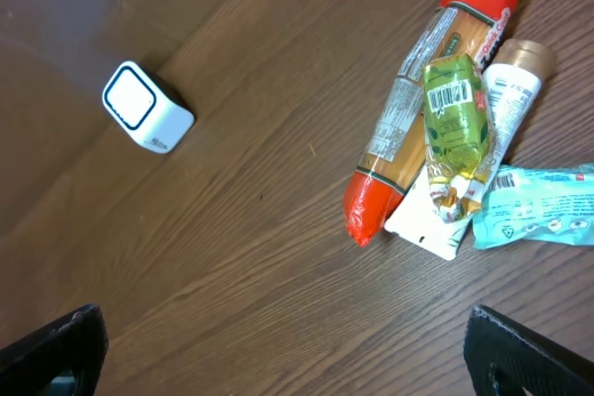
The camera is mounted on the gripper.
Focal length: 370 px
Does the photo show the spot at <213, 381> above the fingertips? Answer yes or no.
No.
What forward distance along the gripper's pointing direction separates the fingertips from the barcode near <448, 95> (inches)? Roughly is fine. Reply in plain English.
The approach depth from the fingertips to the barcode near <448, 95> is about 10 in.
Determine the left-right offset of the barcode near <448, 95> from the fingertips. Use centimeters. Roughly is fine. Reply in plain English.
The arm's lateral step to align the jaws with the barcode near <448, 95> is 14 cm to the right.
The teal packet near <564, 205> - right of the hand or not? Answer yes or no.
Yes.
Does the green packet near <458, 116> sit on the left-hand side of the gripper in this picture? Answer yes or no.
No.
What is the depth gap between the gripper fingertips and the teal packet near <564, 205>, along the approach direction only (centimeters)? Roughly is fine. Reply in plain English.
Looking down the gripper's axis, the fingertips are behind the teal packet near <564, 205> by 20 cm.
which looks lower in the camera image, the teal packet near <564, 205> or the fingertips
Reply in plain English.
In the camera image, the fingertips appear lower than the teal packet near <564, 205>.
